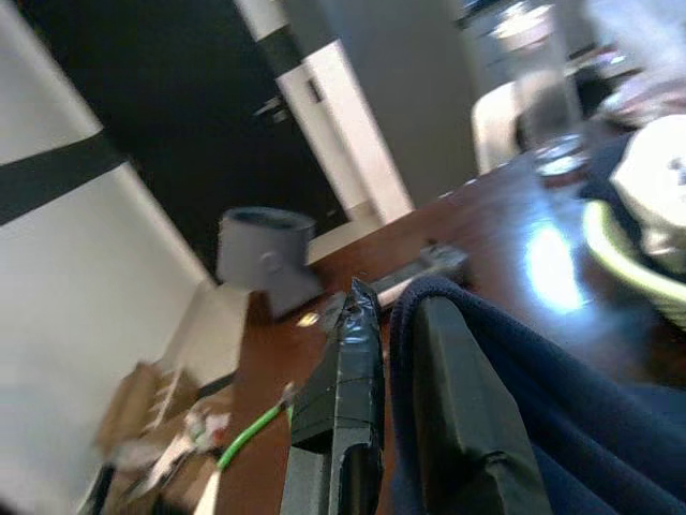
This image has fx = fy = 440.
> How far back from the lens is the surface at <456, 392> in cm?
6.7
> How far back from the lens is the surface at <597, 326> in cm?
41.2
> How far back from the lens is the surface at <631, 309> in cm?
40.9
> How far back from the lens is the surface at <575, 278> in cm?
48.1
